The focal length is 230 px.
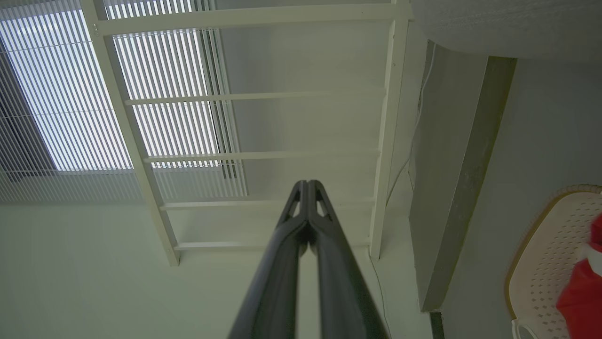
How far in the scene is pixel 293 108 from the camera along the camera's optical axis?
3.132 feet

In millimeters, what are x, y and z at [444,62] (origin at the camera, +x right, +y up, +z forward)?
(429, 316, 679)

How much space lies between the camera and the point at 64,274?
960 millimetres

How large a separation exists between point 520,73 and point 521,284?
44.6 centimetres

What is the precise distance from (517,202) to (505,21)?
511 mm

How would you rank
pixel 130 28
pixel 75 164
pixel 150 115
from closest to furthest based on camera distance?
1. pixel 130 28
2. pixel 150 115
3. pixel 75 164

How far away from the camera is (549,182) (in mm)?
441

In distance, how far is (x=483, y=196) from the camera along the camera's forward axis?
63.1 cm

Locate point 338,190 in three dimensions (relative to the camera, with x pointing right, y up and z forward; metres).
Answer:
(0.170, -0.111, 1.070)

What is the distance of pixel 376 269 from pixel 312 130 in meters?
0.630

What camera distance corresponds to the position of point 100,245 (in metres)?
1.014

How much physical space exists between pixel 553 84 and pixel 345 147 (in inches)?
26.20

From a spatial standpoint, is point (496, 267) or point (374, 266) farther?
point (374, 266)

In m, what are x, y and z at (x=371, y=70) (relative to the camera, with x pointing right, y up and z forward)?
(0.270, 0.374, 0.886)

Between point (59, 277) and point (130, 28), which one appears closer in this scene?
point (130, 28)

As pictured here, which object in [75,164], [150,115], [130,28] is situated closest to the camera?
[130,28]

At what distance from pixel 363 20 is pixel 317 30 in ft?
0.918

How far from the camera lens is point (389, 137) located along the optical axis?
0.724m

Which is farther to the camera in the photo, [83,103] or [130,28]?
[83,103]

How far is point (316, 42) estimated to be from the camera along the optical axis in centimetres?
85.6

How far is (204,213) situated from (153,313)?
43.2 centimetres

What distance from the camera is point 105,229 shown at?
1.047m

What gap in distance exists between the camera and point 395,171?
102.1 cm
